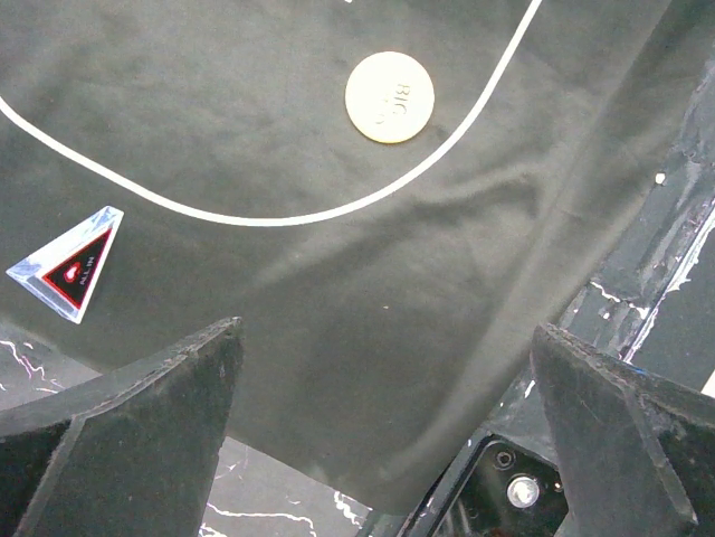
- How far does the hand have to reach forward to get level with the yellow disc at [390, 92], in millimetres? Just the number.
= 175
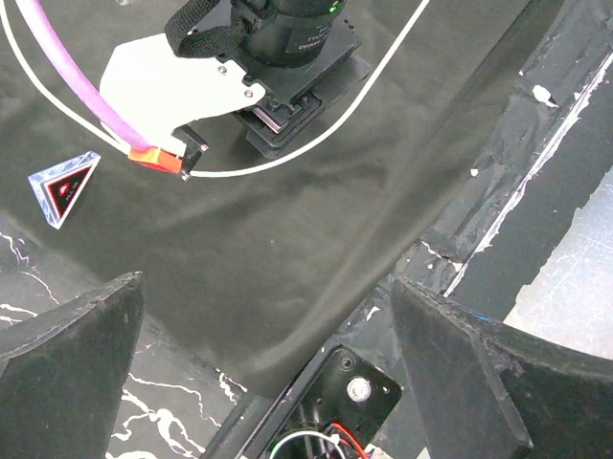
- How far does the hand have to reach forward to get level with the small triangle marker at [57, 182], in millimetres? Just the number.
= 146
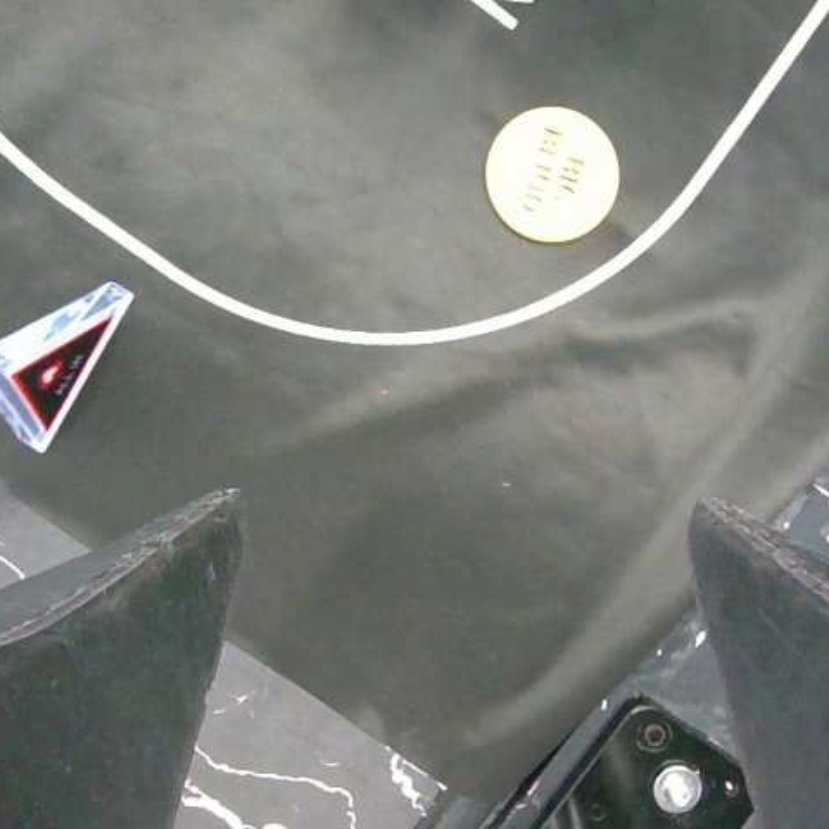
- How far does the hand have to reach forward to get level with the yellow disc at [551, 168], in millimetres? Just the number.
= 177
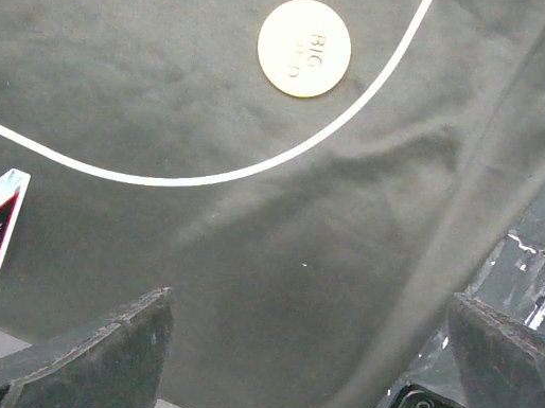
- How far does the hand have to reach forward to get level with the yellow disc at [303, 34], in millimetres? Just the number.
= 168
